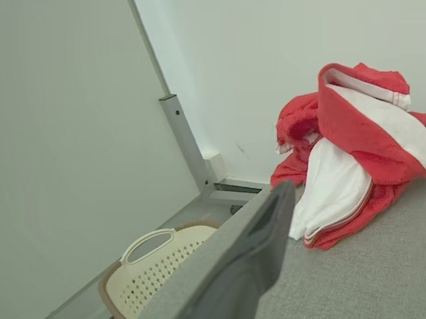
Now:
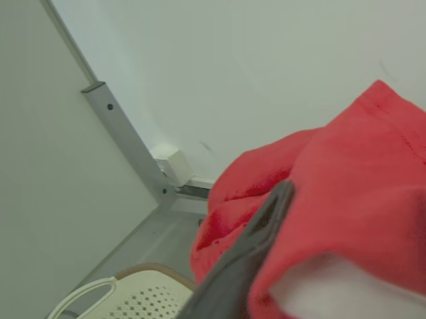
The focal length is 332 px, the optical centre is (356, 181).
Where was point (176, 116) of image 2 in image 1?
[220, 125]
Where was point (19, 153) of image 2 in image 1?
[116, 139]
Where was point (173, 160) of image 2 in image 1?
[214, 160]
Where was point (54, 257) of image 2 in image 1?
[128, 220]
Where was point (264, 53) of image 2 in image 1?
[292, 75]
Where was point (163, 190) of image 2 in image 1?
[206, 181]
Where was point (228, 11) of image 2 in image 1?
[269, 46]
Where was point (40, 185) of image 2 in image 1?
[125, 164]
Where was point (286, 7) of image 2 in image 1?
[309, 43]
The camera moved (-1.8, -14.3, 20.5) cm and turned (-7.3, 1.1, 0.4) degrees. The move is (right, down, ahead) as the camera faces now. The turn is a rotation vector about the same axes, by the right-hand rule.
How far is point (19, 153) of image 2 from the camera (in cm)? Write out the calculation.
Same point in image 1: (116, 139)
Lens distortion: too large to triangulate
Depth by eye ≈ 52.5 cm
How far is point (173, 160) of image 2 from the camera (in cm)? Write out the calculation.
Same point in image 1: (214, 160)
Lens distortion: small
Without the rotation = (214, 160) rotated by (7.3, -1.1, -0.4) degrees = (204, 118)
Shift in y = 118 - 160 = -42 px
Pixels from centre = 118 - 181 = -63 px
Depth = (focal length · move down - pixels from centre · move ahead) / shift = (332 · (-14.3) - (-63) · 20.5) / (-42) = (-4747.6 - (-1291.5)) / (-42) = -3456.1 / (-42) = 82.3 cm
